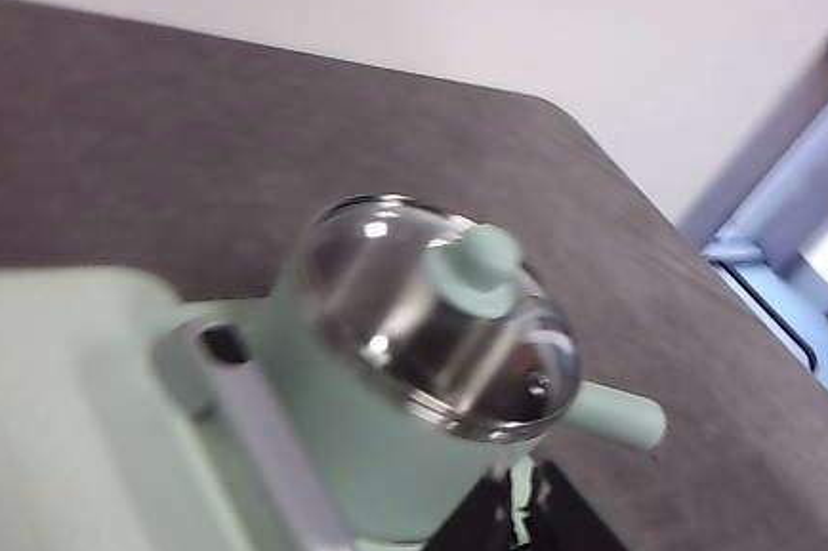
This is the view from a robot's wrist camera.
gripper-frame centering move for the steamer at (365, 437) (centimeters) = 7.0 to the left, 12.5 down
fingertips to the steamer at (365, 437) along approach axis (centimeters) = 22.8
